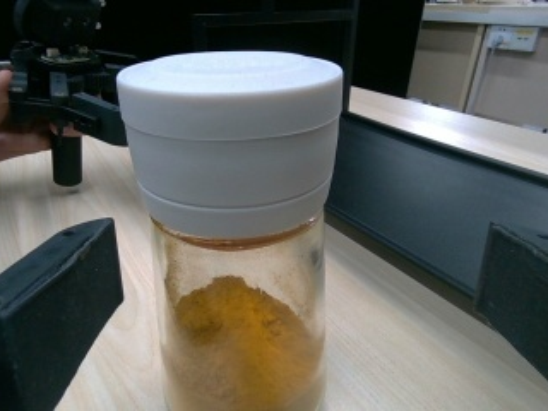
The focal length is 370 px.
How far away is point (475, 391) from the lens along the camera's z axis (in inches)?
7.29

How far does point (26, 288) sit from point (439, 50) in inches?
75.17

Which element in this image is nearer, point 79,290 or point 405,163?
point 79,290

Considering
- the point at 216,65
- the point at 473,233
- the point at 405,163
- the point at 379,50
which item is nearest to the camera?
the point at 216,65

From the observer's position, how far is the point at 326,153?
0.103m

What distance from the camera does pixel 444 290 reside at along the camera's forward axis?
0.246 meters

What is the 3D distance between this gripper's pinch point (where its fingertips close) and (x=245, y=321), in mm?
33

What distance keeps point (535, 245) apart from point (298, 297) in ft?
0.219

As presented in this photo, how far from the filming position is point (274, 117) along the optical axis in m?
0.087

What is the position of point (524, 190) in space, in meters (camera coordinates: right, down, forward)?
(0.227, -0.013, 0.344)

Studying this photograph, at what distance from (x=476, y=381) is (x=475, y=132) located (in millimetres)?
415

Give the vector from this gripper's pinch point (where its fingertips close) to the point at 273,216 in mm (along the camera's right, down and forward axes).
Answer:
(-5, -4, -13)

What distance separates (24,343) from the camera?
0.060 meters

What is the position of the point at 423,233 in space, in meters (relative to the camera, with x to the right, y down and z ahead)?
(0.115, 0.022, 0.290)

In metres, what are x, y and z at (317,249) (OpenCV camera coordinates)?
(0.014, 0.014, 0.123)

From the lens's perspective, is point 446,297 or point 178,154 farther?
point 446,297

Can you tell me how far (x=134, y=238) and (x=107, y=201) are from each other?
74mm

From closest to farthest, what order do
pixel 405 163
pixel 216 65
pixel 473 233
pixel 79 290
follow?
pixel 79 290 < pixel 216 65 < pixel 473 233 < pixel 405 163

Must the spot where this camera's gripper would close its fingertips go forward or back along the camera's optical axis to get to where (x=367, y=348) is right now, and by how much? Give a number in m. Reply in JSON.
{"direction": "forward", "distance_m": 0.094}

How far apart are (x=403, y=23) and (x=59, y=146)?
121.8cm

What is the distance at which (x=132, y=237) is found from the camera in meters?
0.295

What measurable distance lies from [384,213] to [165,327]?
0.227m

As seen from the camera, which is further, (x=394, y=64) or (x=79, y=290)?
(x=394, y=64)

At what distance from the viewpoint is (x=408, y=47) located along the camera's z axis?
50.73 inches

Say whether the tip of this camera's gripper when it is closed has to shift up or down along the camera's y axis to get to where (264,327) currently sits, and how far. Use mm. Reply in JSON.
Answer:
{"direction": "down", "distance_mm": 33}

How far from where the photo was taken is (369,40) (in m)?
1.193

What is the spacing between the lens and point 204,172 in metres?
0.091
